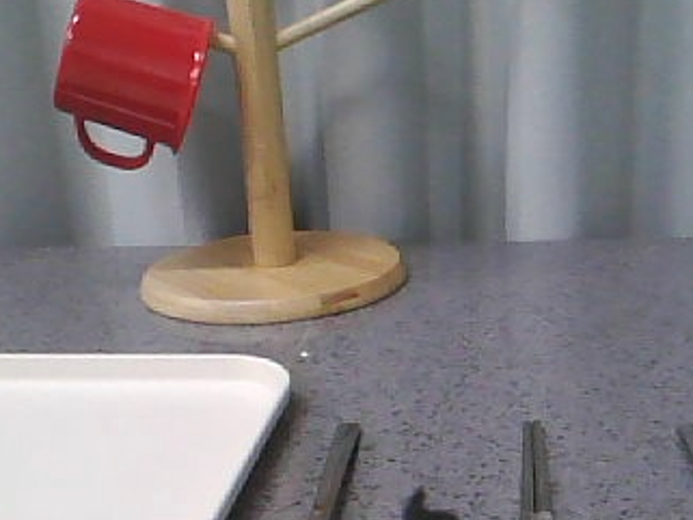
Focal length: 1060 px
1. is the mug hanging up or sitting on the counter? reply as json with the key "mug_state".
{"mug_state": "hanging"}
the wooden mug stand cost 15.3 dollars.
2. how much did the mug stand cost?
the mug stand cost 15.3 dollars.
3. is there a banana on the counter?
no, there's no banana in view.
4. What's the camera depth reading for the point at (324, 505) in millimeters? Reply in plain English.
Seen from the camera, the point at (324, 505) lies at a depth of 355 mm.
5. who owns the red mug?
i can't tell from the photo who owns it.
